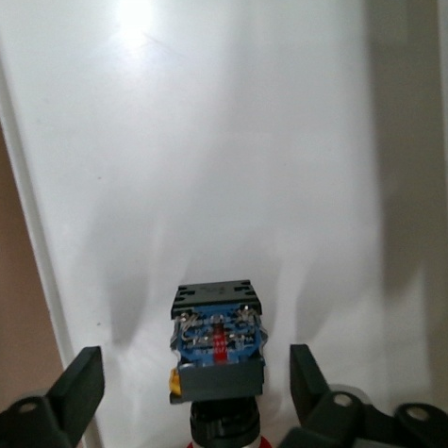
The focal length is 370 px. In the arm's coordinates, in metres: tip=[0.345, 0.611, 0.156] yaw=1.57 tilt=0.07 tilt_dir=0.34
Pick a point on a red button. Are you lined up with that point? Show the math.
Red button: pixel (218, 349)
Going straight down, the gripper lands at: (195, 355)
Offset right in the image ≈ 0.009 m
Offset up in the image ≈ 0.020 m
Image right, in the arm's axes = (cos(yaw), sin(yaw)) = (cos(1.57), sin(1.57)) = (0.001, 1.000)
Image up, in the arm's axes = (-sin(yaw), cos(yaw)) = (-1.000, 0.001)
Move = offset right × image right + offset up × image up = 0.009 × (0.001, 1.000) + 0.020 × (-1.000, 0.001) = (-0.020, 0.009) m
Target = tip + move = (0.345, 0.611) + (-0.020, 0.009) = (0.325, 0.620) m
Length of the move = √((-0.020)² + 0.009²) = 0.022 m
Lined up (within 0.02 m)? 0.022 ≥ 0.02, so no
